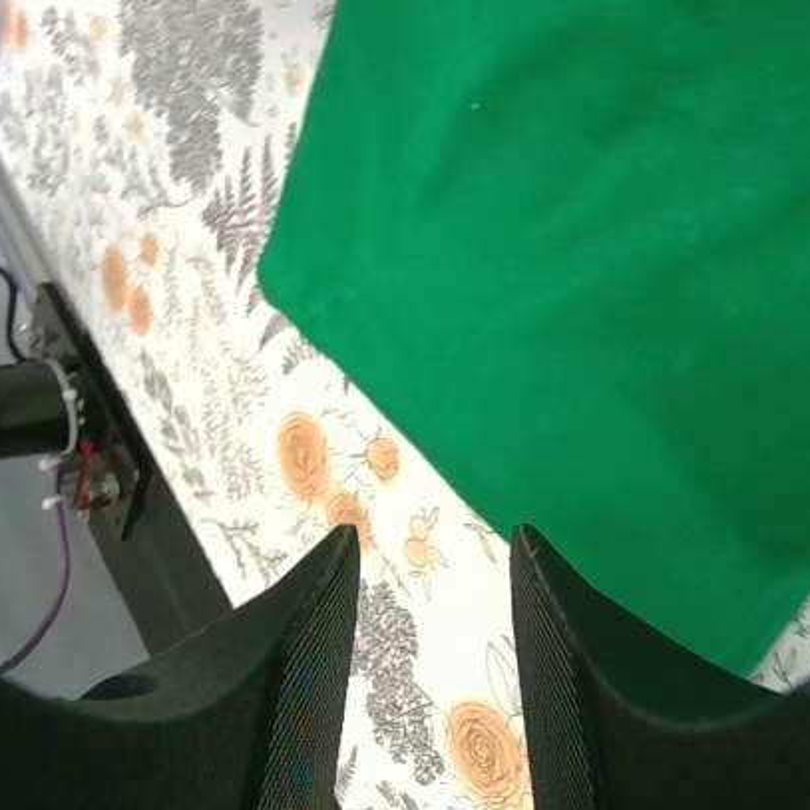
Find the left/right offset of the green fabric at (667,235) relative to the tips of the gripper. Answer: For the green fabric: 5.8 centimetres to the right.
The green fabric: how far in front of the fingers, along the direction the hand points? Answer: Approx. 8.4 centimetres.
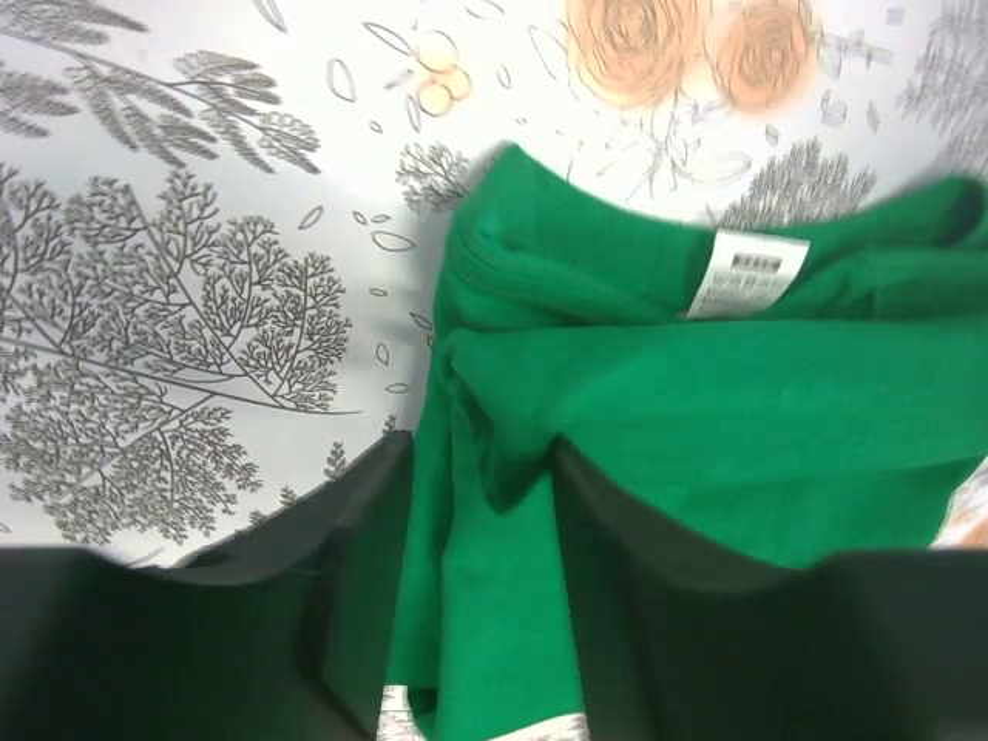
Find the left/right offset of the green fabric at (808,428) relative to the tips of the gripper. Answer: For the green fabric: 9.1 centimetres to the right.
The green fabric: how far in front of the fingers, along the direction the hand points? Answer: Approx. 1.3 centimetres.
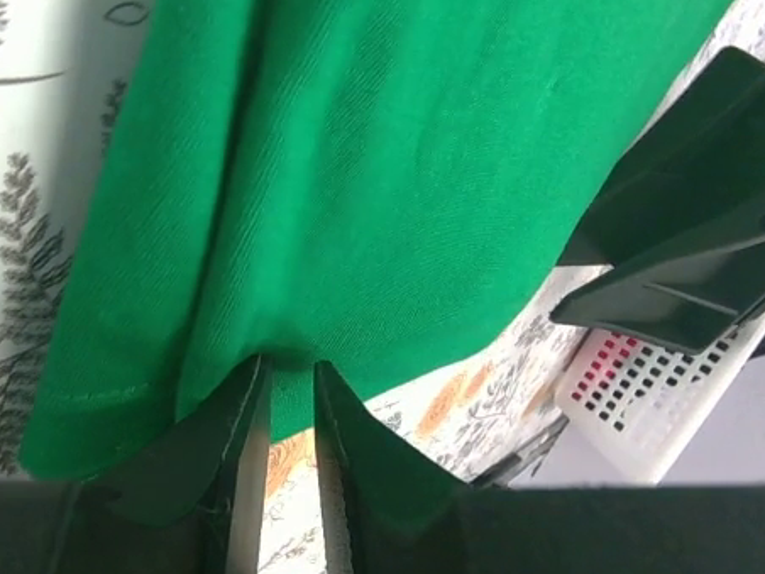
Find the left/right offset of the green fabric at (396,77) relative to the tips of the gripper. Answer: For the green fabric: 2.0 centimetres to the right.
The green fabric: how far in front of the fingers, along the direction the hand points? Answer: Approx. 2.5 centimetres.
